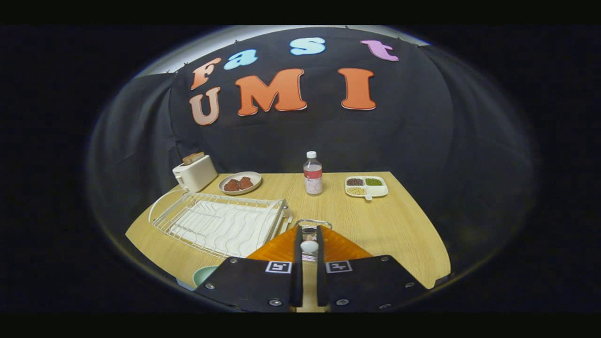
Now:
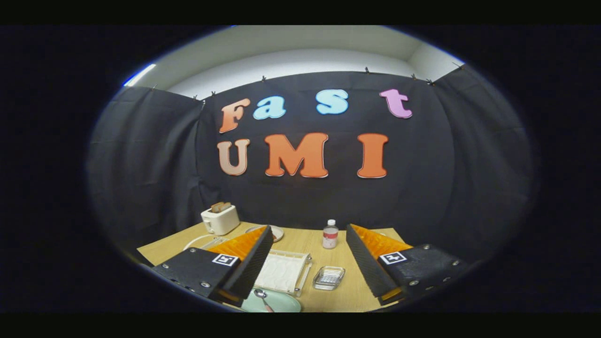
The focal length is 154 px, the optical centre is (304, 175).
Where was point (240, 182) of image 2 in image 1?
[214, 130]
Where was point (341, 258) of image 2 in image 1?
[329, 207]
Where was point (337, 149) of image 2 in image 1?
[315, 81]
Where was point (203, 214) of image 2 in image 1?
[174, 170]
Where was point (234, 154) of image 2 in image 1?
[205, 104]
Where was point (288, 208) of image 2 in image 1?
[266, 151]
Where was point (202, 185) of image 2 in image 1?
[179, 144]
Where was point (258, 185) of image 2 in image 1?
[232, 129]
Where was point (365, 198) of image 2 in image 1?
[353, 134]
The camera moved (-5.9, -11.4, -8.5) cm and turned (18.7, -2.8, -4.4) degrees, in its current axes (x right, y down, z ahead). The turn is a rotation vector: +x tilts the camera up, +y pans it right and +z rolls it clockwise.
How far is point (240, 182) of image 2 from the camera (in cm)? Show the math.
In image 1: (214, 130)
Lens distortion: too large to triangulate
Depth ≈ 90.5 cm
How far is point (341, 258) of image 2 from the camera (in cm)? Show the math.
In image 1: (329, 207)
Lens distortion: too large to triangulate
Depth ≈ 54.0 cm
